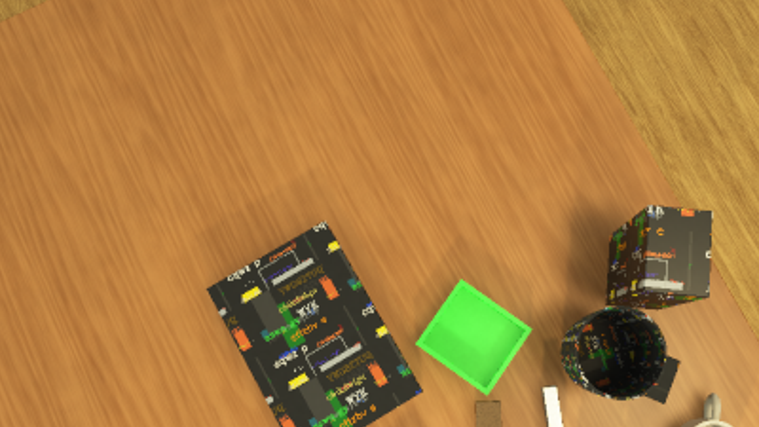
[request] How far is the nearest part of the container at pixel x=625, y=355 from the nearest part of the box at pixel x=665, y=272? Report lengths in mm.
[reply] 11
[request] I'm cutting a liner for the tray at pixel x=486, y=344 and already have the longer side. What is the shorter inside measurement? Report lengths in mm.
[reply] 84
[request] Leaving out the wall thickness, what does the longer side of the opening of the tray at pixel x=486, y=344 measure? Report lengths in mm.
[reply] 95
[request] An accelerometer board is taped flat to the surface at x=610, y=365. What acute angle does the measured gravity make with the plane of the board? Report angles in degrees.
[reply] 90
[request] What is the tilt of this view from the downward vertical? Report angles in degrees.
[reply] 10
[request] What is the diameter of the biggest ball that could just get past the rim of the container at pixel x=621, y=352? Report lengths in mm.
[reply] 94
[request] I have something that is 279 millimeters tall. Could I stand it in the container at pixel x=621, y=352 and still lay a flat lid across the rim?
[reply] Nope.
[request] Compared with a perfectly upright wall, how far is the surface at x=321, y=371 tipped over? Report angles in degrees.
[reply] 90
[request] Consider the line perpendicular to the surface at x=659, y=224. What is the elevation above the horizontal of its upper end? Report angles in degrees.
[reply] 89
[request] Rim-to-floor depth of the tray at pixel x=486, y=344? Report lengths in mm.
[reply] 19
